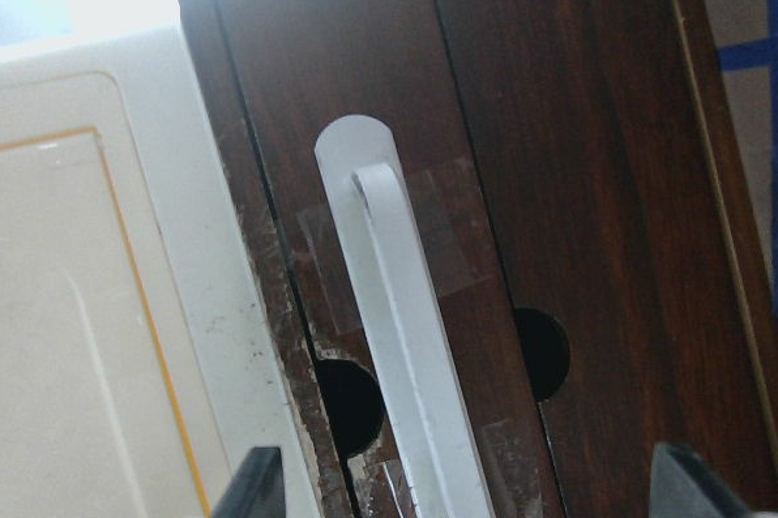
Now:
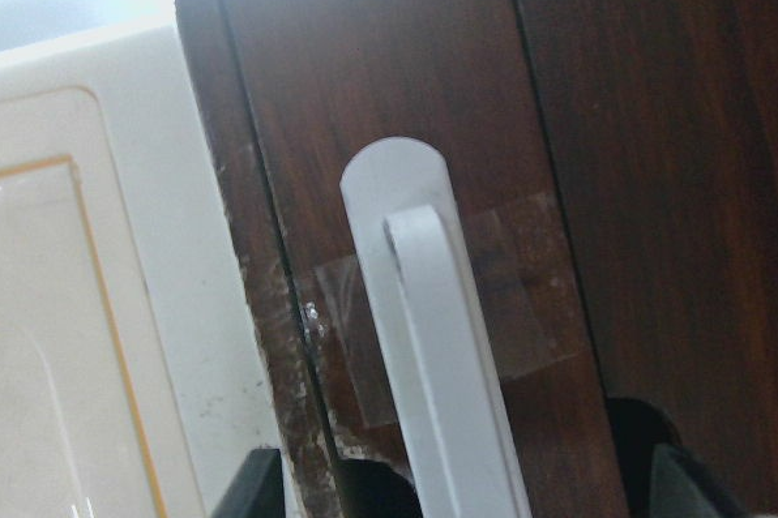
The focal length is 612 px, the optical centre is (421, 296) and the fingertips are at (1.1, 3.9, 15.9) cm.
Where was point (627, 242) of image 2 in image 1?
[524, 194]
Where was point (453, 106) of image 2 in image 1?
[396, 92]
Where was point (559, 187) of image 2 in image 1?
[475, 153]
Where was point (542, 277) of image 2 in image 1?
[464, 219]
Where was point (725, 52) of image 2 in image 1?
[588, 56]
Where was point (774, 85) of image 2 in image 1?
[623, 80]
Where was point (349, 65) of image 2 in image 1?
[317, 60]
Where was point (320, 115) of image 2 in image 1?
[296, 97]
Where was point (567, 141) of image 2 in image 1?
[479, 120]
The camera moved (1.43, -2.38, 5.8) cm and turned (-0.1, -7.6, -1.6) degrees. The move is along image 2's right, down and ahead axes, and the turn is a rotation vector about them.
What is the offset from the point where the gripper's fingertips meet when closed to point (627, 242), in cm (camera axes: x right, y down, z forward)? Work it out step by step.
Same point in image 1: (524, 194)
Lens distortion: small
With the camera's turn undone = (524, 194) rotated by (0.1, 7.6, 1.6) degrees = (613, 194)
Parallax in y = 194 − 242 = -48 px
Pixels from centre = 194 − 296 = -102 px
Depth = (focal length × move down − pixels from centre × move ahead) ÷ parallax = (612 × (-2.38) − (-102) × 5.8) ÷ (-48) = (-1456.56 − (-591.6)) ÷ (-48) = -864.96 ÷ (-48) = 18.0 cm
Right of the camera = (x − centre x) × depth ÷ focal length = (627 − 421) × 18.0 ÷ 612 = 6.1 cm
Down from the camera = (y − centre y) × depth ÷ focal length = (242 − 296) × 18.0 ÷ 612 = -1.6 cm
From the fingertips = (right, down, depth) − fingertips = (6.1, -1.6, 18.0) − (1.1, 3.9, 15.9) = (5.0, -5.5, 2.1) cm
Would closing now pinch that exact spot? no
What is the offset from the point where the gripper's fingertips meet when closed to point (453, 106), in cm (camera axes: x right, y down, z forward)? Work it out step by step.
Same point in image 1: (396, 92)
Lens distortion: small
With the camera's turn undone = (396, 92) rotated by (0.1, 7.6, 1.6) degrees = (483, 91)
Parallax in x = 483 − 453 = 30 px
Pixels from centre = 483 − 421 = 62 px
Depth = (focal length × move right − pixels from centre × move ahead) ÷ parallax = (612 × 1.43 − 62 × 5.8) ÷ 30 = (875.16 − 359.6) ÷ 30 = 515.56 ÷ 30 = 17.2 cm
Right of the camera = (x − centre x) × depth ÷ focal length = (453 − 421) × 17.2 ÷ 612 = 0.9 cm
Down from the camera = (y − centre y) × depth ÷ focal length = (106 − 296) × 17.2 ÷ 612 = -5.3 cm
From the fingertips = (right, down, depth) − fingertips = (0.9, -5.3, 17.2) − (1.1, 3.9, 15.9) = (-0.2, -9.2, 1.3) cm
Would closing now pinch that exact spot? no
